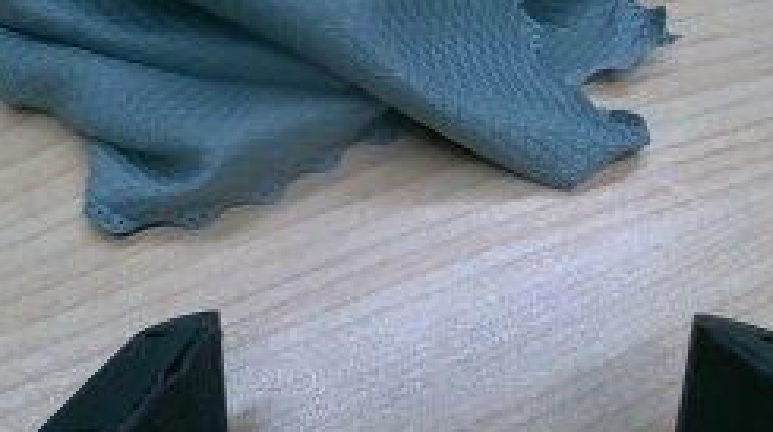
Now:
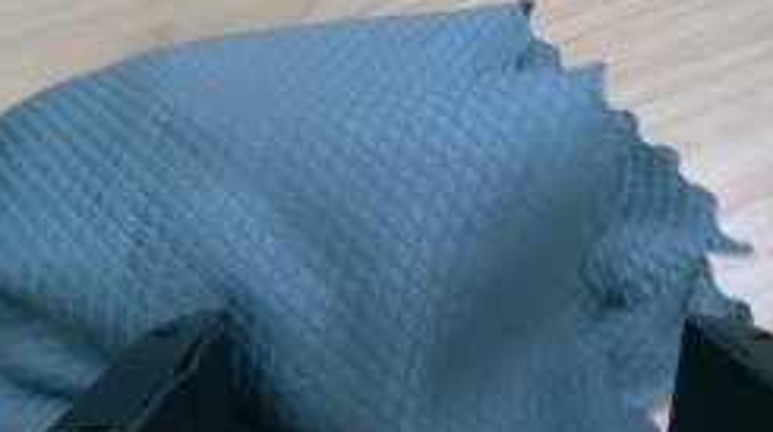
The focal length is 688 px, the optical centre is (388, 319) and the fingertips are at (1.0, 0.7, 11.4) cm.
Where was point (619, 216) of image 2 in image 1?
out of view
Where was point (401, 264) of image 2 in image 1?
out of view
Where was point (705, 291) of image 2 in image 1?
[627, 6]
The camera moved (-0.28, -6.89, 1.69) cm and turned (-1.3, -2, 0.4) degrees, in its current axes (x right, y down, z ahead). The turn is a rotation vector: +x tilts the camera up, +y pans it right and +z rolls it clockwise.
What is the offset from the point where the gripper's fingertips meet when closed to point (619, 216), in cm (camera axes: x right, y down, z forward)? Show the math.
Same point in image 1: out of view, so can't triangulate
Depth by eye ≈ 13.2 cm
Right of the camera = (x − centre x) × depth ÷ focal length = (619 − 388) × 13.2 ÷ 688 = 4.4 cm
Down from the camera = (y − centre y) × depth ÷ focal length = (216 − 319) × 13.2 ÷ 688 = -2.0 cm
From the fingertips = (right, down, depth) − fingertips = (4.4, -2.0, 13.2) − (1.0, 0.7, 11.4) = (3.4, -2.7, 1.8) cm
Between the fingers? no
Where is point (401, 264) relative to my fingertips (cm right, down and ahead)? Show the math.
Same point in image 1: out of view, so can't triangulate
Depth by eye ≈ 9.7 cm
Right of the camera = (x − centre x) × depth ÷ focal length = (401 − 388) × 9.7 ÷ 688 = 0.2 cm
Down from the camera = (y − centre y) × depth ÷ focal length = (264 − 319) × 9.7 ÷ 688 = -0.8 cm
From the fingertips = (right, down, depth) − fingertips = (0.2, -0.8, 9.7) − (1.0, 0.7, 11.4) = (-0.8, -1.5, -1.7) cm
Between the fingers? no
